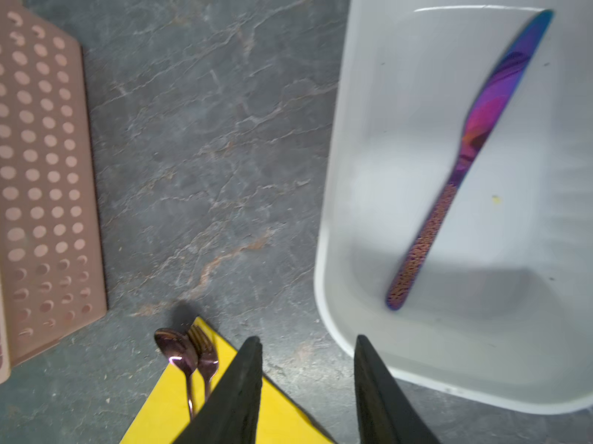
depth of the spot at (157, 148) ... 24.8 centimetres
the spot at (476, 116) z-depth ... 17.3 centimetres
the spot at (371, 137) range from camera ... 19.4 centimetres
the spot at (328, 366) vs the spot at (438, 306) depth delta ... 3.0 centimetres
camera range to the spot at (511, 128) ... 17.0 centimetres
sensor-to-spot at (498, 311) distance ... 18.2 centimetres
est. distance the spot at (328, 366) to the spot at (498, 311) ... 14.1 centimetres
